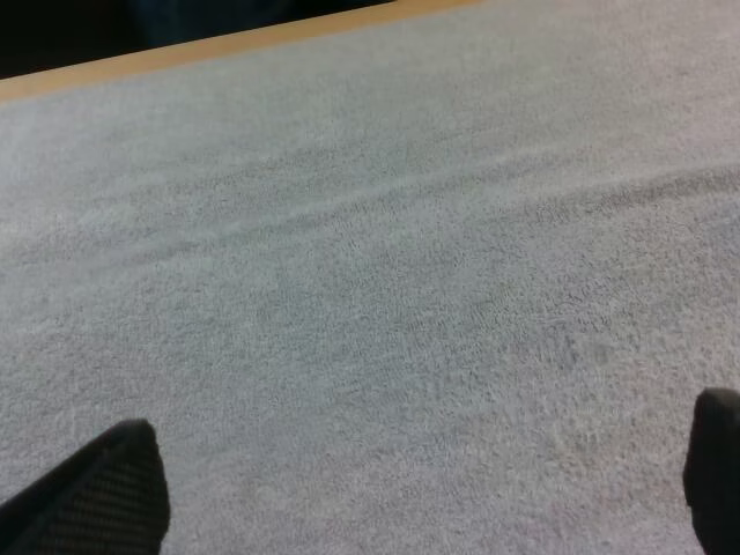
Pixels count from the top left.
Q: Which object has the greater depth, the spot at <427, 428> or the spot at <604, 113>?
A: spot at <604, 113>
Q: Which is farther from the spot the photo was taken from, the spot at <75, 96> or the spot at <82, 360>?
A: spot at <75, 96>
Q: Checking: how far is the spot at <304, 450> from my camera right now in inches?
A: 11.3
